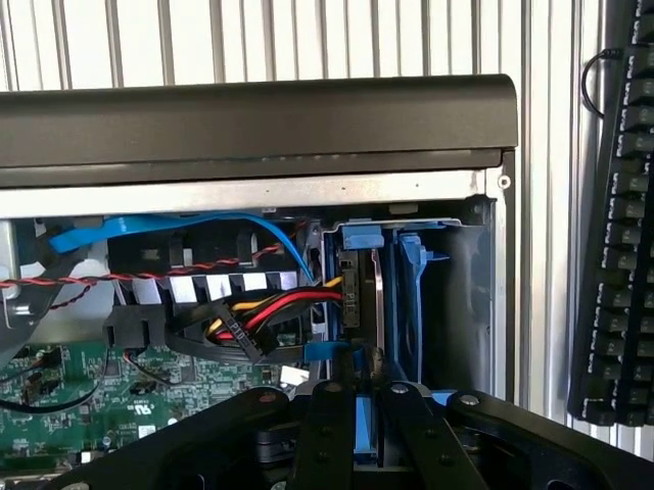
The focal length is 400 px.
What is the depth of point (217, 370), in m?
0.316
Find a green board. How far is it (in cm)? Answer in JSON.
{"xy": [37, 443], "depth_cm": 31.8}
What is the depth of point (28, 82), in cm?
31.1
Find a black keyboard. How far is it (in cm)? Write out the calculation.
Pixel: (611, 377)
Edges: (611, 61), (611, 424)
Apparent span = 424 − 61 = 363 px
Physical span ≈ 28.6 cm
Depth = focal length × physical span ÷ apparent span = 400 × 28.6 ÷ 363 = 31.5 cm
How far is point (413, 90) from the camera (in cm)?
15.2
